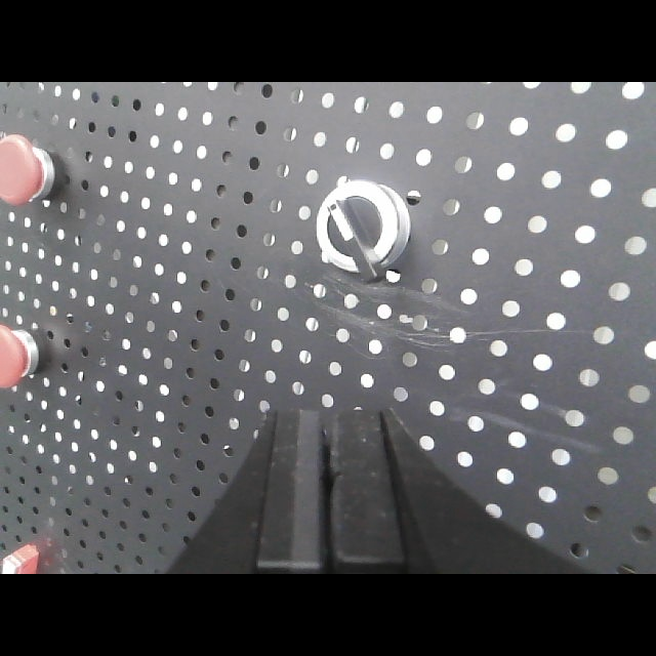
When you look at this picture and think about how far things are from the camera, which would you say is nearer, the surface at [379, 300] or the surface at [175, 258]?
The surface at [379, 300]
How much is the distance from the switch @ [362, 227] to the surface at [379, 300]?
Roughly 0.034 metres
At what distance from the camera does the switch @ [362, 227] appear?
Roughly 0.211 metres
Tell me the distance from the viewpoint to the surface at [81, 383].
Roughly 0.320 metres
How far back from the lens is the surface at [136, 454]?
Roughly 0.303 metres
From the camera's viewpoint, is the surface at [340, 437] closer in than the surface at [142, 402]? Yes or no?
Yes
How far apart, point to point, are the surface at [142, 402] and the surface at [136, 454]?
Roughly 0.031 metres
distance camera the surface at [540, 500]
Roughly 0.204 metres
